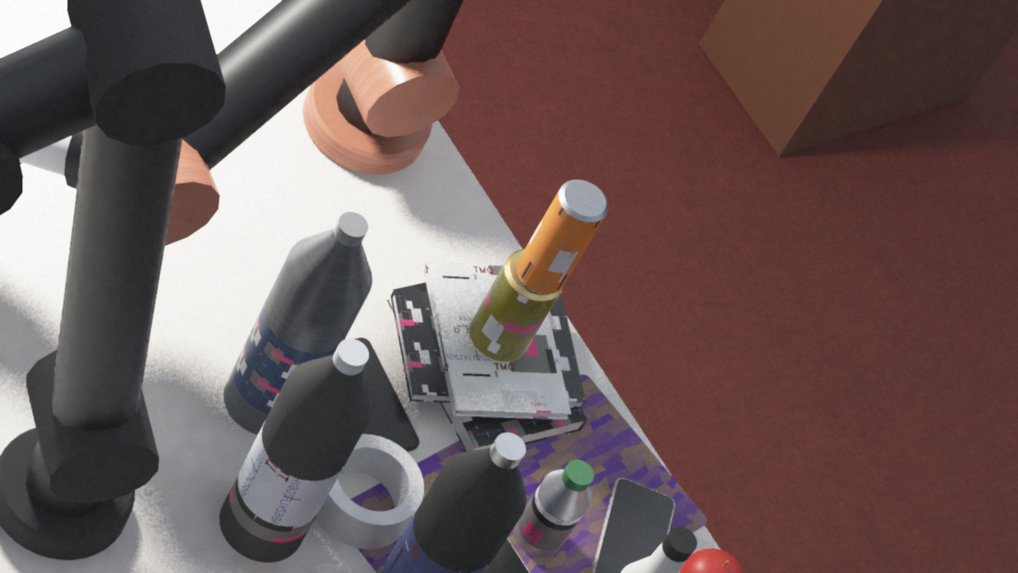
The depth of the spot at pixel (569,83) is 15.0 ft.
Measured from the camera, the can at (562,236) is 10.0 ft away.
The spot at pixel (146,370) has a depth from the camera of 10.2 ft.
